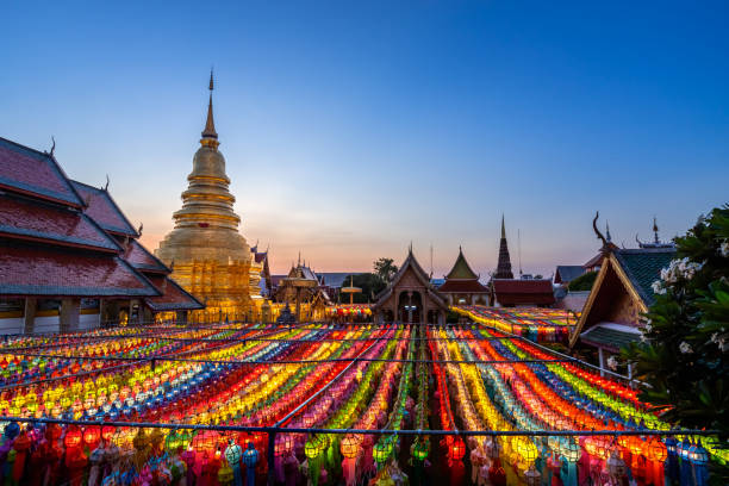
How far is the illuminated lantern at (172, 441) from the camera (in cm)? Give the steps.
Edge pixels: (173, 429), (173, 453)
Real span ~ 27.1 cm
Span in pixels = 453 - 429 = 24 px
Focal length ~ 360 px
Distance = focal length * real span / span in pixels = 360 * 27.1 / 24 = 406.5 cm
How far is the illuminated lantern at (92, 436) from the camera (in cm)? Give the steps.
Edge pixels: (92, 425), (92, 450)
Real span ~ 31.0 cm
Span in pixels = 450 - 425 = 25 px
Distance = focal length * real span / span in pixels = 360 * 31.0 / 25 = 446.4 cm
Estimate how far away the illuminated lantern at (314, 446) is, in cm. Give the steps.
Edge pixels: (314, 436), (313, 458)
Real span ~ 24.5 cm
Span in pixels = sqrt((314 - 313)**2 + (458 - 436)**2) = 22 px
Distance = focal length * real span / span in pixels = 360 * 24.5 / 22 = 400.9 cm
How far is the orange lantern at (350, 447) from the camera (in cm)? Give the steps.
Edge pixels: (350, 434), (350, 458)
Real span ~ 27.2 cm
Span in pixels = 458 - 434 = 24 px
Distance = focal length * real span / span in pixels = 360 * 27.2 / 24 = 408.0 cm
